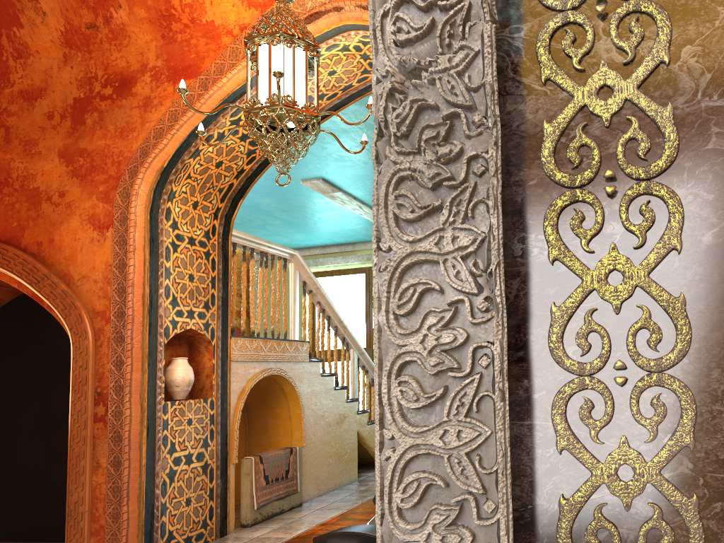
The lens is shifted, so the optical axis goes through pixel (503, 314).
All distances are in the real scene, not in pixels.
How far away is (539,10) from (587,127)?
0.26 m

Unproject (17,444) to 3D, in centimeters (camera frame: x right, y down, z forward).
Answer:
(-502, 134, 620)

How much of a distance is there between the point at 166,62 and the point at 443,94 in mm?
5358

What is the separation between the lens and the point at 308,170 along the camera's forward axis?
8.53 metres

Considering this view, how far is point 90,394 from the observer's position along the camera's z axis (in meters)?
5.08

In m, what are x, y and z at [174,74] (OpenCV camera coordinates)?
(-2.90, -2.07, 5.20)

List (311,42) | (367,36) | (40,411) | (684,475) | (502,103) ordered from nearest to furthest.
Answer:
(684,475) < (502,103) < (311,42) < (367,36) < (40,411)

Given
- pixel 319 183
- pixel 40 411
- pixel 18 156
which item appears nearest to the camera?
pixel 18 156

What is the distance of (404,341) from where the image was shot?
1.04m

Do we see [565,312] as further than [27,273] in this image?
No

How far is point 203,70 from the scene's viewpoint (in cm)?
514

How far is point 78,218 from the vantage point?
528cm

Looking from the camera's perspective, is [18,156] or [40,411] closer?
[18,156]

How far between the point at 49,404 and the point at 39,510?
3.48 feet

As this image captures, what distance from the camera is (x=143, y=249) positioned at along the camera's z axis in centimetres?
512

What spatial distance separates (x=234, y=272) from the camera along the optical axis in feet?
21.1

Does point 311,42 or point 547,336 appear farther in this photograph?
point 311,42

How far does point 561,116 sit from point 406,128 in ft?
0.94

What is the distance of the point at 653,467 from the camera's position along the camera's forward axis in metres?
1.03

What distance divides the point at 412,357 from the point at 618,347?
1.19 ft

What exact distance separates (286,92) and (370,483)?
607 cm

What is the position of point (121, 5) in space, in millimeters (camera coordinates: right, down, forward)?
(-3322, -2631, 5122)

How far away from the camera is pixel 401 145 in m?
1.10
